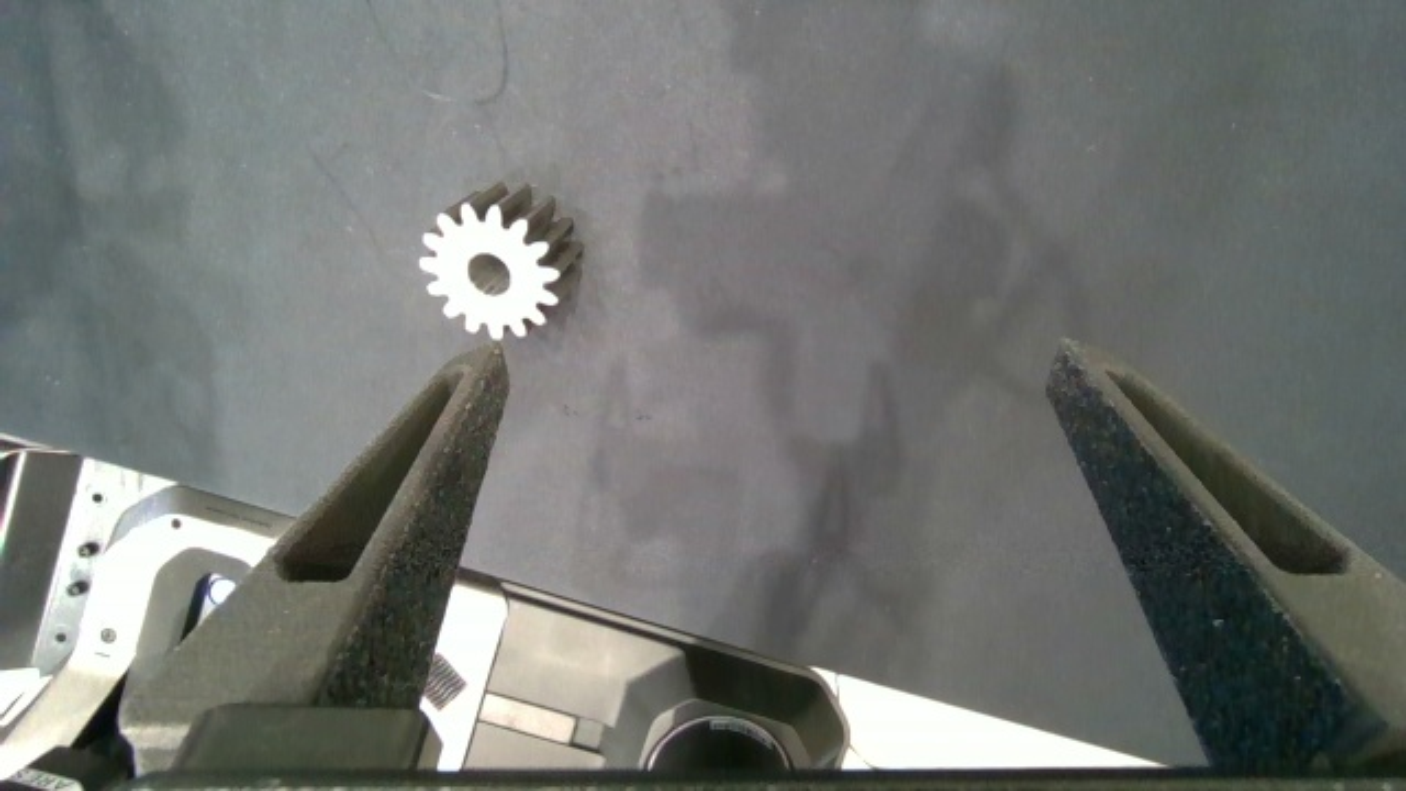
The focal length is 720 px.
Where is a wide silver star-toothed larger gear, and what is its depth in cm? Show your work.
Pixel: (506, 251)
Endpoints: (437, 217), (558, 297)
Span in the image = sqrt((558 - 437)^2 + (297 - 217)^2) = 145 px
Actual span: about 4.8 cm
Depth = focal length * actual span / span in the image = 720 * 4.8 / 145 = 23.8 cm
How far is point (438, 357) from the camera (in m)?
0.30
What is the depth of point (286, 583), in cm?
7.7
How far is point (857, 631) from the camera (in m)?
0.35
